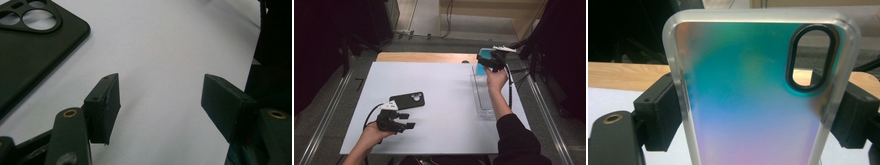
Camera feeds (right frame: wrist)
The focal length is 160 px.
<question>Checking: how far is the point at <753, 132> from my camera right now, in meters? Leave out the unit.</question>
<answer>0.094</answer>
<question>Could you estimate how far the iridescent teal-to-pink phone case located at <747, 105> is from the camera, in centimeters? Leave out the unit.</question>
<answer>8.5</answer>
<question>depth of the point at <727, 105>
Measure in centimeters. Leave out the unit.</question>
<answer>8.7</answer>
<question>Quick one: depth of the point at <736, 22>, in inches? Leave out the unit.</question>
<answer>2.6</answer>
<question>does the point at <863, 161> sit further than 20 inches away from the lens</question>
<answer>No.</answer>
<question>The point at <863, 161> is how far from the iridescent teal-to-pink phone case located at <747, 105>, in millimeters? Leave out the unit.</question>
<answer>201</answer>
